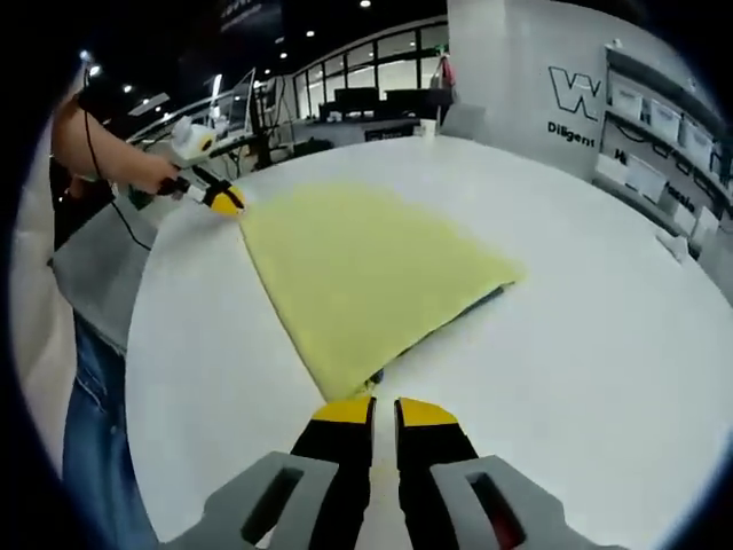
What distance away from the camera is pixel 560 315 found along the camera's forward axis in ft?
0.576

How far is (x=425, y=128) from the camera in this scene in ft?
2.863

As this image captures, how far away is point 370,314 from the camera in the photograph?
18.8 centimetres

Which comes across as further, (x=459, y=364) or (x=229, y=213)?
(x=229, y=213)

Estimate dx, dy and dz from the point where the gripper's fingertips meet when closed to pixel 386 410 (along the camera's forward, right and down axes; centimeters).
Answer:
(0.6, -0.7, 1.9)

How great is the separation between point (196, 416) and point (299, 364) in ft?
0.314

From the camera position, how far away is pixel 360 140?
200.6 centimetres

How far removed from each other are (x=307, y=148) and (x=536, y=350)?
2952mm

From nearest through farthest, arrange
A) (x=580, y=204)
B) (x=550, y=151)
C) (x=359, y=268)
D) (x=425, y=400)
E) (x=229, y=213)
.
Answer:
(x=425, y=400) → (x=359, y=268) → (x=229, y=213) → (x=580, y=204) → (x=550, y=151)

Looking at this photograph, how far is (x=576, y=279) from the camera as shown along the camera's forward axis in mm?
210

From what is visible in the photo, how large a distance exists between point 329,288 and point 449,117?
251.8cm

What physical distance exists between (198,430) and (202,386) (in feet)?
0.122

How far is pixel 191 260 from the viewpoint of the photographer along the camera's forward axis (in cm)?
27.5

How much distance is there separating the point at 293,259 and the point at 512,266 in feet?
0.767

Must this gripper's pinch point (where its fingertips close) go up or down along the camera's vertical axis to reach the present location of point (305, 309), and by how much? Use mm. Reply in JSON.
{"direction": "up", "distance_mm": 36}

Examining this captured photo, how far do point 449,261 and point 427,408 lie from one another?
0.547 ft

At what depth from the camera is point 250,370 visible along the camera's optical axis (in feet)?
0.504

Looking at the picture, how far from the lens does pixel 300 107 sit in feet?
15.848

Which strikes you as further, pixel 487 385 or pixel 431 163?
pixel 431 163

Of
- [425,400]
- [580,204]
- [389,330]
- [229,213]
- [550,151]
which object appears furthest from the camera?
[550,151]

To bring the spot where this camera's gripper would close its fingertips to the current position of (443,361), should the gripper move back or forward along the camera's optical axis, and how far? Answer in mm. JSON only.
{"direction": "forward", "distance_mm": 29}

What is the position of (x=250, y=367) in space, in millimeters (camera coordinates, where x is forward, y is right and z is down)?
(156, -96, 60)

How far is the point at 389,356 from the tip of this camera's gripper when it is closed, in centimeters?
3.0

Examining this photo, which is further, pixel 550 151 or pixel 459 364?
pixel 550 151

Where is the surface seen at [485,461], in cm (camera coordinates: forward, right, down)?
(5.3, 3.1, 5.1)

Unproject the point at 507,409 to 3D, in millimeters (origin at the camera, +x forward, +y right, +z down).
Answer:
(125, 81, 78)

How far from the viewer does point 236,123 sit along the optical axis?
63.1cm
